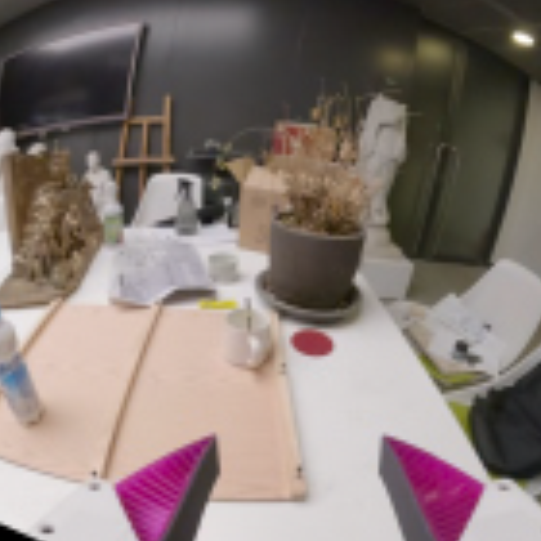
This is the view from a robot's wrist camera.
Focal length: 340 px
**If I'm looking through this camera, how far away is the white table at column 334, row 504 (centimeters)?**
I'd estimate 36.0 centimeters.

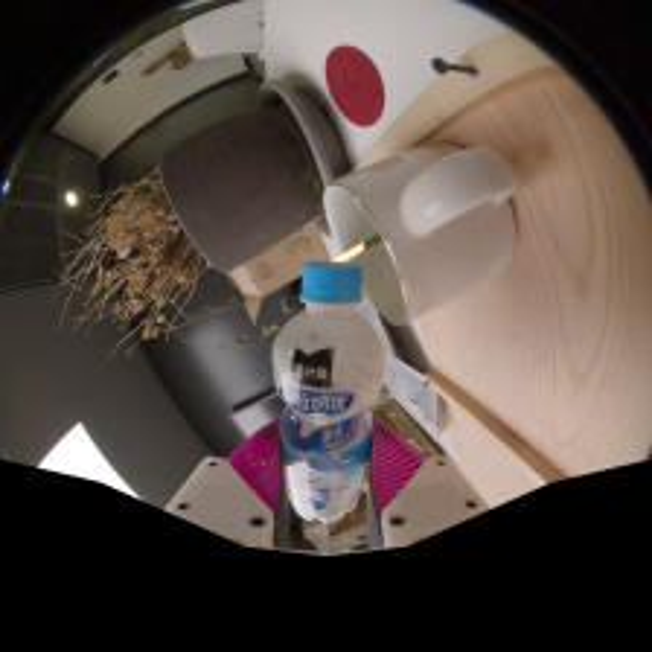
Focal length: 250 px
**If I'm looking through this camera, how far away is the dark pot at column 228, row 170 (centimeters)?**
I'd estimate 22.1 centimeters.

